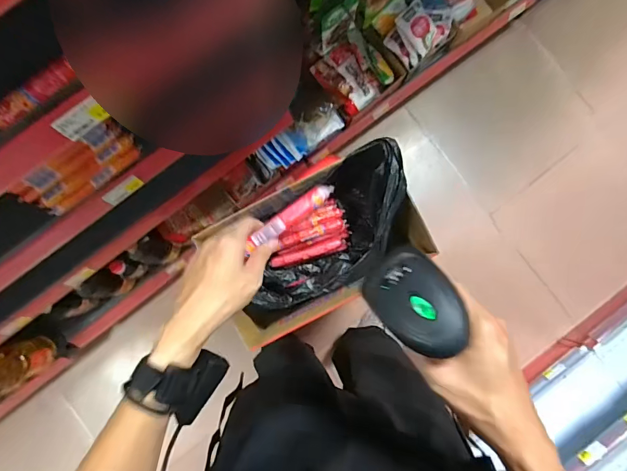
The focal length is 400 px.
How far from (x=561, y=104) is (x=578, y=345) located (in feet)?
2.470

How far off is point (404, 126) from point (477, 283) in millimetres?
597

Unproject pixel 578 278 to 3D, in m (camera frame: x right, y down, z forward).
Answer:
(0.996, 0.161, 1.515)

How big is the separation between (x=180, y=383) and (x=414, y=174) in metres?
1.181

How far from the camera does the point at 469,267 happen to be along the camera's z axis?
4.608 feet

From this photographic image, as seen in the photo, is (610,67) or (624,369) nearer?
(624,369)

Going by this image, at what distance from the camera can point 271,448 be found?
0.413 m

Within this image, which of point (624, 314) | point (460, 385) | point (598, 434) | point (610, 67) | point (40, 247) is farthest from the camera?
point (610, 67)

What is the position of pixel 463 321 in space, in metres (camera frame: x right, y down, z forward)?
(0.112, 0.064, 0.303)

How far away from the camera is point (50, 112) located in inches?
15.47

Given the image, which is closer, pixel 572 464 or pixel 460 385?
pixel 460 385

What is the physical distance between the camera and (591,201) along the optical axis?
153.5cm

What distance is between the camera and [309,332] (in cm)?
130.3

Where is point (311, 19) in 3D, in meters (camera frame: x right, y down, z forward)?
(-0.003, -0.493, 0.921)

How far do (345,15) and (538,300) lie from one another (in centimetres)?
109.4

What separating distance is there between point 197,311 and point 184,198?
0.565 meters

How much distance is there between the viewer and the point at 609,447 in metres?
0.964

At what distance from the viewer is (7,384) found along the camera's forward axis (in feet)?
3.435

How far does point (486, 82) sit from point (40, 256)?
1.325 meters

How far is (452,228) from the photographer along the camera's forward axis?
1410 mm

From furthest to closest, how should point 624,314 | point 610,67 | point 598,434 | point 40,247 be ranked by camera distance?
point 610,67
point 624,314
point 598,434
point 40,247

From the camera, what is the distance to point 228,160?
88.9 centimetres

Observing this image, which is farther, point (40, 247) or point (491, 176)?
point (491, 176)
